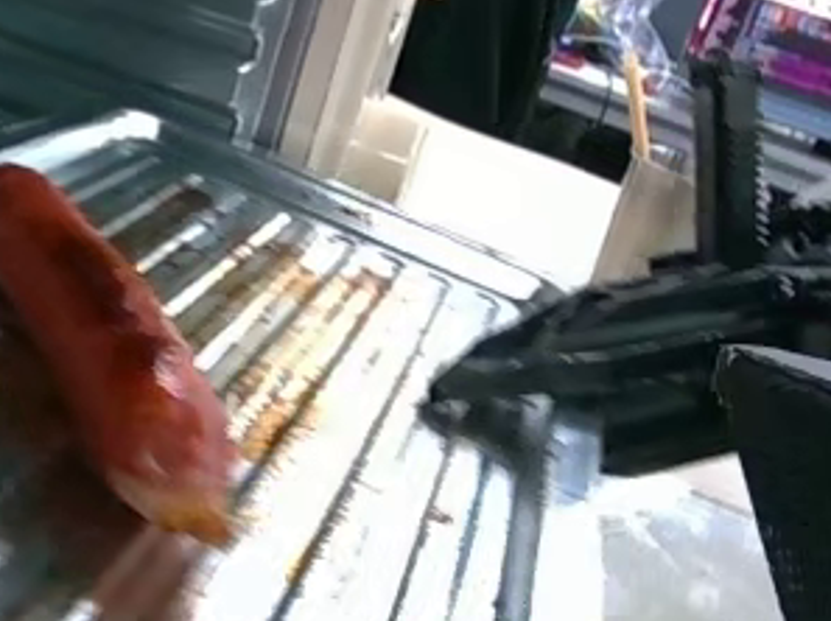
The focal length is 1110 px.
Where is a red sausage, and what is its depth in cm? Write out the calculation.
Position in the image: (149, 420)
Endpoints: (56, 381), (170, 320)
Apparent size = sqrt((170 - 56)^2 + (381 - 320)^2) = 129 px
Actual size ≈ 2.4 cm
Depth = focal length * actual size / apparent size = 1110 * 2.4 / 129 = 20.7 cm
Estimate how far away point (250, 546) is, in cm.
19.7
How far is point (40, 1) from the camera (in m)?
0.40
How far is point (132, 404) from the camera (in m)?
0.19
